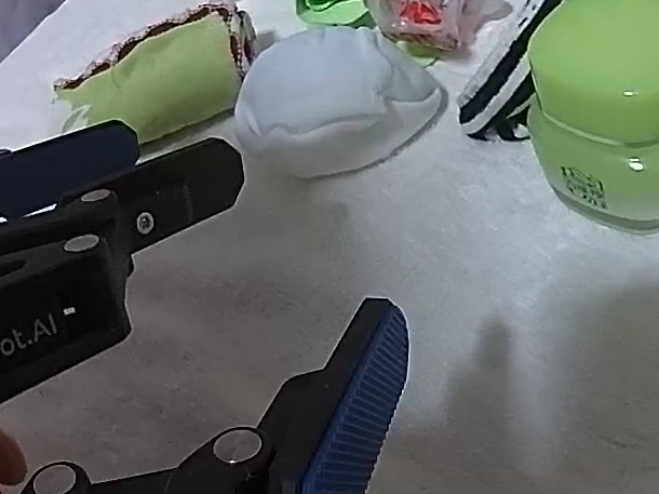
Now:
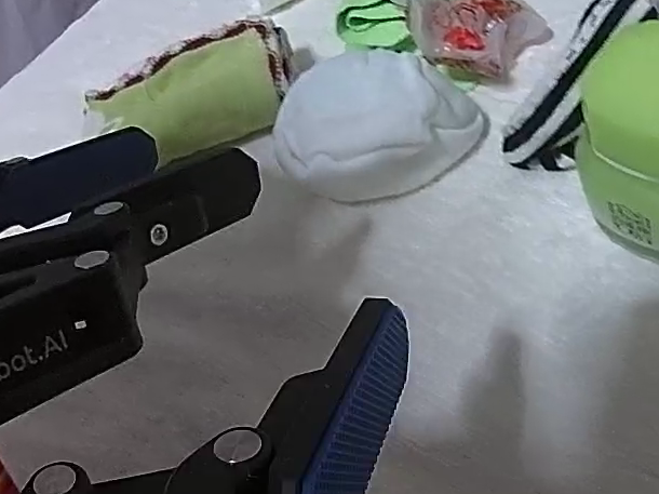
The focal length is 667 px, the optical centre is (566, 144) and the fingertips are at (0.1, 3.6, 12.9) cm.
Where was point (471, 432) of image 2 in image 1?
[437, 404]
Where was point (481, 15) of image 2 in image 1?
out of view
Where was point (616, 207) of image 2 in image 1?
[569, 170]
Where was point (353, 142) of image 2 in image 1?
[308, 115]
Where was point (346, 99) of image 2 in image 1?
[301, 74]
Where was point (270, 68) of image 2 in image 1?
[231, 49]
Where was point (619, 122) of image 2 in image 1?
[567, 83]
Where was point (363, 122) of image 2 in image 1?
[317, 94]
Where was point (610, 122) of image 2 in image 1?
[559, 83]
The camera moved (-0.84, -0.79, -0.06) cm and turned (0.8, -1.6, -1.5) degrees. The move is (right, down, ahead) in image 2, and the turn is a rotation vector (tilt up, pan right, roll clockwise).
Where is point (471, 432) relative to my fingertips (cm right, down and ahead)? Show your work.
Same point in image 1: (437, 404)
Lens distortion: too large to triangulate
Estimated depth ≈ 17.3 cm
Right of the camera ≈ -2.7 cm
Down from the camera ≈ 8.1 cm
From the fingertips = (right, down, depth) - fingertips = (-2.7, 8.1, 17.3) - (0.1, 3.6, 12.9) = (-2.8, 4.5, 4.4) cm
Between the fingers? no
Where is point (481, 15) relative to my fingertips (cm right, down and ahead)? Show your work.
Same point in image 1: out of view, so can't triangulate
Estimated depth ≈ 26.8 cm
Right of the camera = (x - centre x) · depth / focal length = (481 - 566) · 26.8 / 667 = -3.4 cm
Down from the camera = (y - centre y) · depth / focal length = (15 - 144) · 26.8 / 667 = -5.2 cm
From the fingertips = (right, down, depth) - fingertips = (-3.4, -5.2, 26.8) - (0.1, 3.6, 12.9) = (-3.5, -8.8, 13.9) cm
Between the fingers? no
